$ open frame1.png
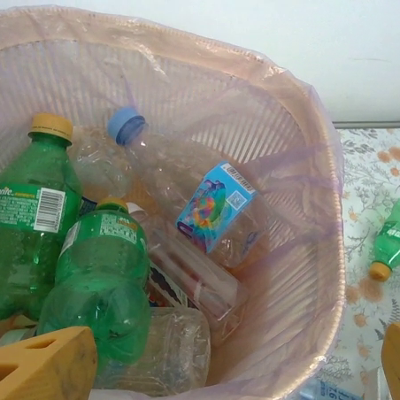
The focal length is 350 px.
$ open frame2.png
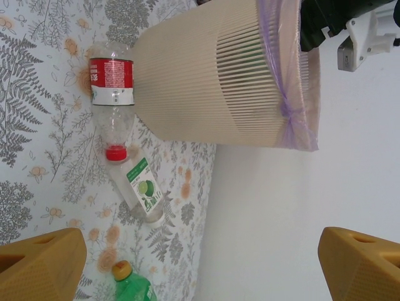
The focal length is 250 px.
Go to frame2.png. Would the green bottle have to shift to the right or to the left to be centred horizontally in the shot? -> Right
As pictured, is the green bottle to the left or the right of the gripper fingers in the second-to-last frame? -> Left
